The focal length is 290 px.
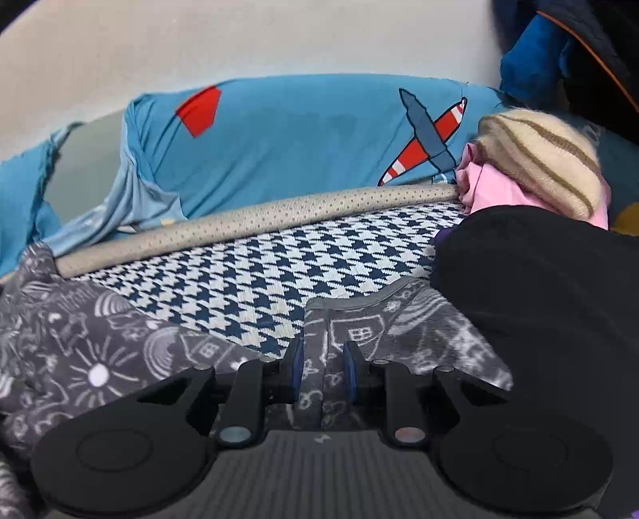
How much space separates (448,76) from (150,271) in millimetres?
545

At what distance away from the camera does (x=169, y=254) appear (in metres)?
0.300

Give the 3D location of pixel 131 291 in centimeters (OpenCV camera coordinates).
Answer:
(-18.6, 1.4, 25.1)

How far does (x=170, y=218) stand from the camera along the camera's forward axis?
31.0 cm

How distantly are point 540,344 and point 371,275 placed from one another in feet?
0.531

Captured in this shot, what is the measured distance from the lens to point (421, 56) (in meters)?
0.373

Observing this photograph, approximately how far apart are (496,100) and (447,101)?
113mm

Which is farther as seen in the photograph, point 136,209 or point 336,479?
point 136,209

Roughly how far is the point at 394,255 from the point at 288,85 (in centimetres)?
24.4

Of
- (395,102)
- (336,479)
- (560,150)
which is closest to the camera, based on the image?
(336,479)

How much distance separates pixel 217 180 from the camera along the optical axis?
1.047 feet

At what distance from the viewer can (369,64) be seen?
1.200ft

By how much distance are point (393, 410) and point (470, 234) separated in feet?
0.505

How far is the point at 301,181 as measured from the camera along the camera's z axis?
345 mm

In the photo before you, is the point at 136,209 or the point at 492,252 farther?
the point at 136,209

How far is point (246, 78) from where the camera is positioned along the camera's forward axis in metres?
0.309

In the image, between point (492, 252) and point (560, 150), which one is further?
point (560, 150)

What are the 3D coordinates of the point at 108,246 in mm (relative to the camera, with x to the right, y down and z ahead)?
(-251, -36, 286)

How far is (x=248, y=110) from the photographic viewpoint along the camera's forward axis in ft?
0.991

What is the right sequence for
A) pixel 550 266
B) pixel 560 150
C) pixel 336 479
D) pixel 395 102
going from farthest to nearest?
1. pixel 395 102
2. pixel 560 150
3. pixel 550 266
4. pixel 336 479

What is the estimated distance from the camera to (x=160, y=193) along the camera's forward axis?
29.0 cm

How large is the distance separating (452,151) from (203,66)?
0.378m

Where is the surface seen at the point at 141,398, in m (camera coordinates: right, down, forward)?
(-0.049, 0.033, 0.065)
